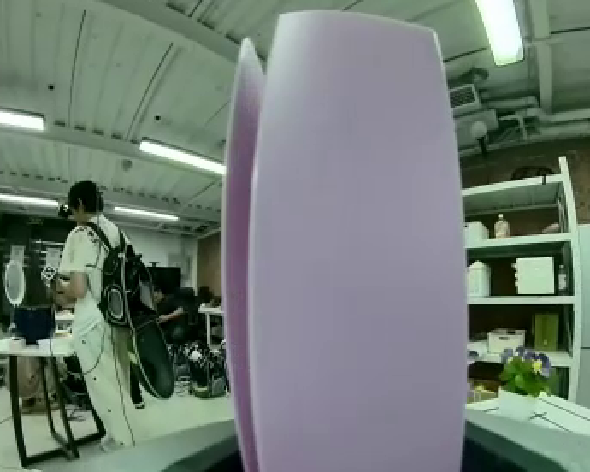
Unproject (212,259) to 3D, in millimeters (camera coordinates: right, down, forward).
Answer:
(-1993, 522, 6351)

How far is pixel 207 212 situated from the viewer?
5886 mm

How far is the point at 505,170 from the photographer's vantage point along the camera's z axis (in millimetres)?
2111

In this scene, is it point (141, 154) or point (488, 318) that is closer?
point (488, 318)

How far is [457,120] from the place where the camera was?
80.93 inches

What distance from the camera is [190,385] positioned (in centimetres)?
249.0

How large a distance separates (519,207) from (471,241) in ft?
2.720

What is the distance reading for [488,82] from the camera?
181.6 centimetres

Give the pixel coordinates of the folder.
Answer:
[348,361]

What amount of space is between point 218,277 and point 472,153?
5.563 meters

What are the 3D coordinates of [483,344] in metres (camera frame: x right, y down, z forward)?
(1.487, 0.843, 1.578)

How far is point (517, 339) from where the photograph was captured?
1343mm

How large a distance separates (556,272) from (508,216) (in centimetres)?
85.4

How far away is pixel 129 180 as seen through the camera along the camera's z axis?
440.8 cm

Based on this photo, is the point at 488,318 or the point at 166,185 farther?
the point at 166,185

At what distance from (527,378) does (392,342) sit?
1.653ft

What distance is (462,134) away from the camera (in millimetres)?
2190

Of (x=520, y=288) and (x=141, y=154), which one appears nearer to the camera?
(x=520, y=288)
